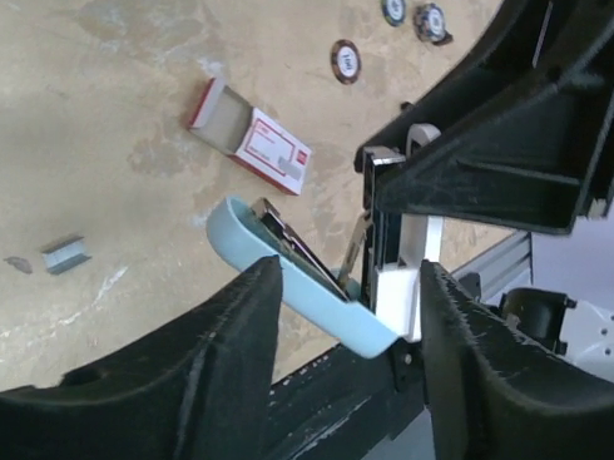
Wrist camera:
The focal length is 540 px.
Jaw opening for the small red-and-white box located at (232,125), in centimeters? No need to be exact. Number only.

4

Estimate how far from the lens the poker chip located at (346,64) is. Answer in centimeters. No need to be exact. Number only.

48

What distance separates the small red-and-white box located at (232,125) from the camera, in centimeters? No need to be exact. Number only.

37

